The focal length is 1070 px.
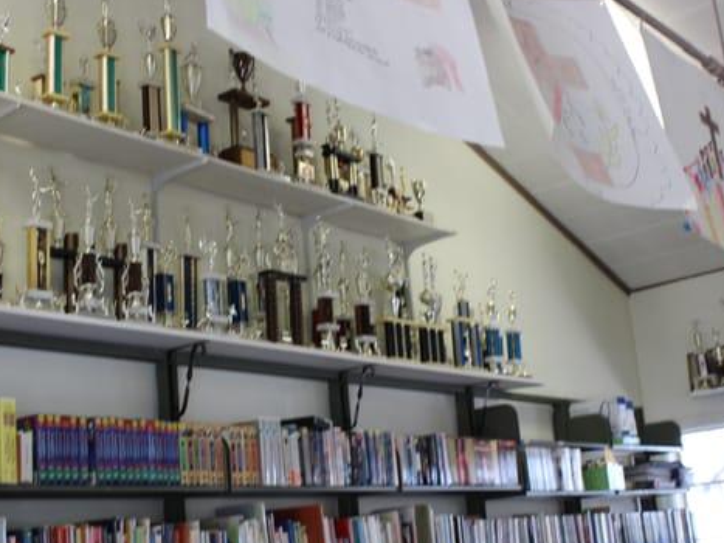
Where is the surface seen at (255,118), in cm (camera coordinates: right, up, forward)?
(-43, 61, 428)

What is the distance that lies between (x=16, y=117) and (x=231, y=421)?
4.62ft

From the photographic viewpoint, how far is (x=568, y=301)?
657 cm

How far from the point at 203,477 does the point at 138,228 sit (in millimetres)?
971

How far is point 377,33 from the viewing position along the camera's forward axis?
2086 millimetres

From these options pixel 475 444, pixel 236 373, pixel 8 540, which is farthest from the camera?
pixel 475 444

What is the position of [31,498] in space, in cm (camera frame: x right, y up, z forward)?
(-102, -70, 327)

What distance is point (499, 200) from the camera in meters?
6.16

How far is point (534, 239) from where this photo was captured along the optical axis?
639 centimetres

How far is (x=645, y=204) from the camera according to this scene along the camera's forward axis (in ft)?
10.1

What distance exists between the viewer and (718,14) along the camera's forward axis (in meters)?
5.10

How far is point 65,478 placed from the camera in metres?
3.06

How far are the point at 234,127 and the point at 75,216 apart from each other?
0.82 metres

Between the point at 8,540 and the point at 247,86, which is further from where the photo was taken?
the point at 247,86

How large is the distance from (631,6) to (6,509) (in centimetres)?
261

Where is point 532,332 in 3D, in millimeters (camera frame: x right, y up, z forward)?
(979, -352, 6146)

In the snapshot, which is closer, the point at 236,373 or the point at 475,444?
the point at 236,373

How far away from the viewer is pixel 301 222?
4664 mm

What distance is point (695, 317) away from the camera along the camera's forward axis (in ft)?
22.8

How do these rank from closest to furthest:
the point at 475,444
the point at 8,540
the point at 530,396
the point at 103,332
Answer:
the point at 8,540 → the point at 103,332 → the point at 475,444 → the point at 530,396

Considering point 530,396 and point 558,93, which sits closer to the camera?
point 558,93

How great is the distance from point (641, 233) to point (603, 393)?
1.02 meters

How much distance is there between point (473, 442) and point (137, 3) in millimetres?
2404
